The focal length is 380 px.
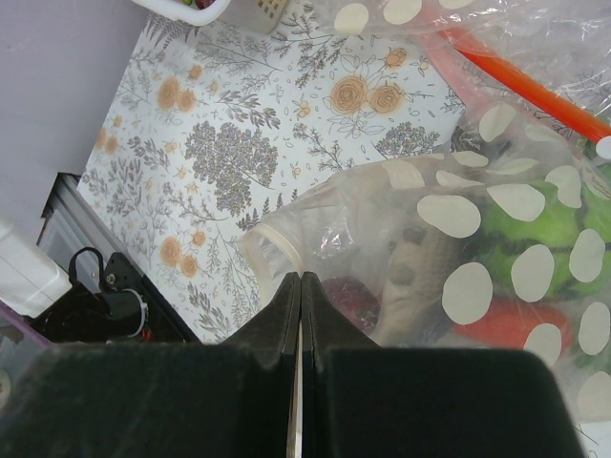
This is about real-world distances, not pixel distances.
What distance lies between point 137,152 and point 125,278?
7.25 inches

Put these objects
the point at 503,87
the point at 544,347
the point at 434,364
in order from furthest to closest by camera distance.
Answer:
the point at 503,87 > the point at 544,347 > the point at 434,364

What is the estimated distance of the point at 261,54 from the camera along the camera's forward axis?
0.437 meters

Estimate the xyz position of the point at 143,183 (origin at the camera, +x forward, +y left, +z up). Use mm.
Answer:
(536, 233, 71)

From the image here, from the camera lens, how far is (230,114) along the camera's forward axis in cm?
45.7

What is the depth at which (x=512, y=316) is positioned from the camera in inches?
7.83

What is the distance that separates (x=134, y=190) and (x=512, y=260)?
1.668 ft

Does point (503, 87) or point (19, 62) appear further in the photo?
point (19, 62)

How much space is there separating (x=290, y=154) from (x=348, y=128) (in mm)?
71

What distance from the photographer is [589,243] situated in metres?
0.214

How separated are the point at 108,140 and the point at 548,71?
584 millimetres

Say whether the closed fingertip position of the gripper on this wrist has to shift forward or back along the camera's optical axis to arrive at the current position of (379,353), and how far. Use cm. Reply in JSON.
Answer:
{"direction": "back", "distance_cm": 11.5}

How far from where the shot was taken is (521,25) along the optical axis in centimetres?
27.3

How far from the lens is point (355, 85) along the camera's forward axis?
1.223ft

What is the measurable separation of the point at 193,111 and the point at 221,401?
0.512m

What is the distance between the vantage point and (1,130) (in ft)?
1.801

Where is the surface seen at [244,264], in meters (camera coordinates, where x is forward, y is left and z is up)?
(0.433, 0.070, -0.036)

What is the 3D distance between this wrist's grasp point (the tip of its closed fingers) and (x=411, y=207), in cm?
7.7

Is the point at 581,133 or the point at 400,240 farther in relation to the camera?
the point at 581,133

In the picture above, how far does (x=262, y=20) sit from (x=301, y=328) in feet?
1.302

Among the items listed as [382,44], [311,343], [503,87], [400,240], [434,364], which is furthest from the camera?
[382,44]

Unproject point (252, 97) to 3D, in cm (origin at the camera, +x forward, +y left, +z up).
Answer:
(44.0, 6.3, 16.0)

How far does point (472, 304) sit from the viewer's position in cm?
18.8

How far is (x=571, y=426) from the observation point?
0.100 ft

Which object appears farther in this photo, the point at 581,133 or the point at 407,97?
the point at 407,97

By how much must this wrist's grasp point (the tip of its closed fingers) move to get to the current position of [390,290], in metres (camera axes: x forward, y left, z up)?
(0.029, -0.042, -0.008)

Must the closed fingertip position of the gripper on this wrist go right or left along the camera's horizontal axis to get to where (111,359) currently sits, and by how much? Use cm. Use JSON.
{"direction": "left", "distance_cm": 1.6}
